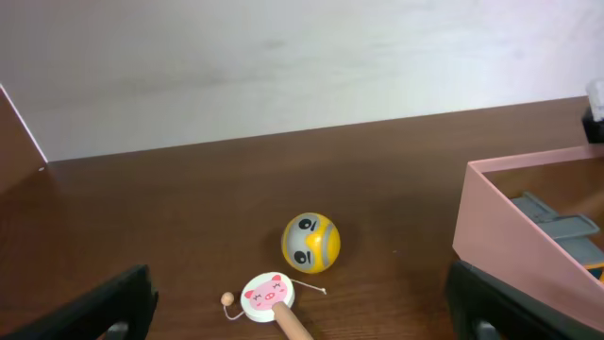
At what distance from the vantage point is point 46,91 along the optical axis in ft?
1.94

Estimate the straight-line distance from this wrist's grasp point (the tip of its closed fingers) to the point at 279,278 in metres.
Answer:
0.21

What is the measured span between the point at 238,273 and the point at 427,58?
1.660 feet

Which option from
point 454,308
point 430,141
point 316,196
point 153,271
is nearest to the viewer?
point 454,308

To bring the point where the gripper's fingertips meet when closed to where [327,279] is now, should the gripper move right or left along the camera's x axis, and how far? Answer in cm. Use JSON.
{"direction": "right", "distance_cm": 2.4}

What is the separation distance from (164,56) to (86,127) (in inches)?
9.37

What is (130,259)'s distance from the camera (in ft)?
1.19

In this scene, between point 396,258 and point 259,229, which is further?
point 259,229

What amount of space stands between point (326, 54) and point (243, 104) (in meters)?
0.19

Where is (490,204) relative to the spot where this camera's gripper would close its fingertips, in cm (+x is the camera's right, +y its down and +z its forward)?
(14.3, -0.8, 13.7)

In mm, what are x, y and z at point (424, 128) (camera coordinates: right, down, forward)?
(226, -79, 572)

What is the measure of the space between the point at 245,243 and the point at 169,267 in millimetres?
88

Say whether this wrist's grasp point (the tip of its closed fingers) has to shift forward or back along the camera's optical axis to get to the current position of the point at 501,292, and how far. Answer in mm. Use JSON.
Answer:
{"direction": "back", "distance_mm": 24}

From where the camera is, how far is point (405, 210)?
0.38m

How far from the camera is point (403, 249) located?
1.057ft

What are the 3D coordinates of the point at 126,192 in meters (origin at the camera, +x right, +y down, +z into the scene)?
(-0.293, 0.035, 0.505)

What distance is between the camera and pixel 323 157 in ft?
1.72

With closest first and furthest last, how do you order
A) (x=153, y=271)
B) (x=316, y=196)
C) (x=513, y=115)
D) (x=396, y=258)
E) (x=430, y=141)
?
1. (x=396, y=258)
2. (x=153, y=271)
3. (x=316, y=196)
4. (x=430, y=141)
5. (x=513, y=115)

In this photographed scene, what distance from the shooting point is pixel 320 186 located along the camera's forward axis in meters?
0.45

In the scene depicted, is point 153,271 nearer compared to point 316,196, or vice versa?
point 153,271

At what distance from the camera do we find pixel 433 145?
0.51 meters

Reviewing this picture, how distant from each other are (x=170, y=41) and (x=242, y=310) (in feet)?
1.60

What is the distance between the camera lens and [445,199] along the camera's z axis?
384 millimetres

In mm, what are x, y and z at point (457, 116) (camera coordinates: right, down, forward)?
(305, -108, 605)

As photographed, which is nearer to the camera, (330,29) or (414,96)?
(330,29)

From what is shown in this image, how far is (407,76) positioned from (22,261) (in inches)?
26.07

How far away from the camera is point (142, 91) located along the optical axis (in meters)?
0.60
